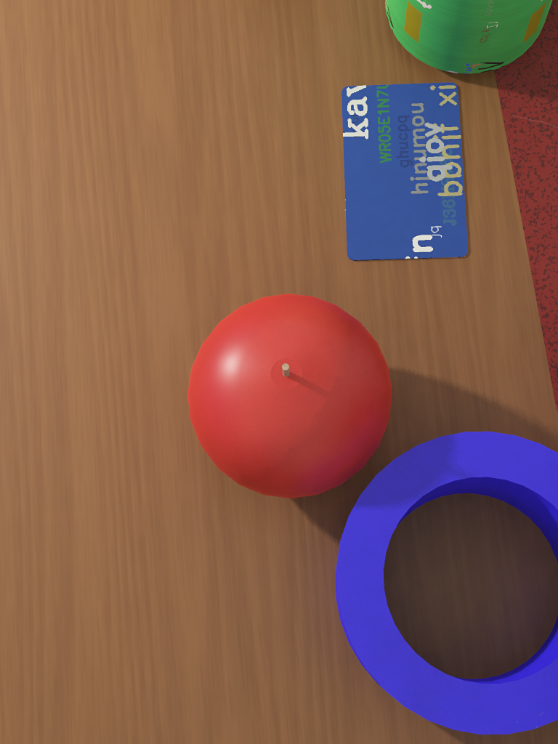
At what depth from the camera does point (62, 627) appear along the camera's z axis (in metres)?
0.453

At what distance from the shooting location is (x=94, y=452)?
471 mm

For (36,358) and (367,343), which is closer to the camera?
(367,343)

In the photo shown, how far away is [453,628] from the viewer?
44.6cm

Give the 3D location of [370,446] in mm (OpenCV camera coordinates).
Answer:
(35, 29, 417)

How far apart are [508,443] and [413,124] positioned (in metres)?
0.167

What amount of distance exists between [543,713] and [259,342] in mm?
170

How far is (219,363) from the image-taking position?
40.8 centimetres

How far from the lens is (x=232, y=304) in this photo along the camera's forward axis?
48.4cm

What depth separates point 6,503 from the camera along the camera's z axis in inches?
18.38

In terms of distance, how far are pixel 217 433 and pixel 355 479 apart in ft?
0.268

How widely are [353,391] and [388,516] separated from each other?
0.050 meters

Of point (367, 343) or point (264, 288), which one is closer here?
point (367, 343)

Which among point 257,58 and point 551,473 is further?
point 257,58

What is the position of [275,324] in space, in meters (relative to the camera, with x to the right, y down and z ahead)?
(-0.001, -0.018, 0.407)

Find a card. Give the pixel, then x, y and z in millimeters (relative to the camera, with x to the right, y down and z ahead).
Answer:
[403, 172], at (57, -91, 495)

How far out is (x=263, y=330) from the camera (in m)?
0.406

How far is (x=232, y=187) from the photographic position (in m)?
0.497
